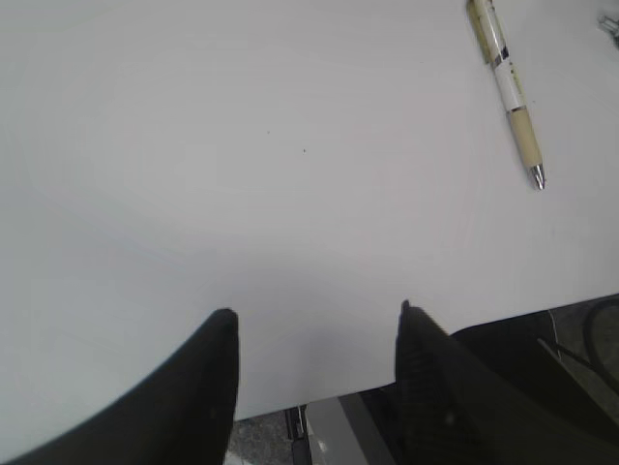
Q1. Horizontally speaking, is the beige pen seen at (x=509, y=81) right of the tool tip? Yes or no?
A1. yes

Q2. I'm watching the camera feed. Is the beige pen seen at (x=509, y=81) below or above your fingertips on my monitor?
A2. above

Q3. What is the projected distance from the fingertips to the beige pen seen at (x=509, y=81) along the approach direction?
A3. 22.0 cm

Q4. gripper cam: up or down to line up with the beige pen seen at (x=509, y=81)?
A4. up

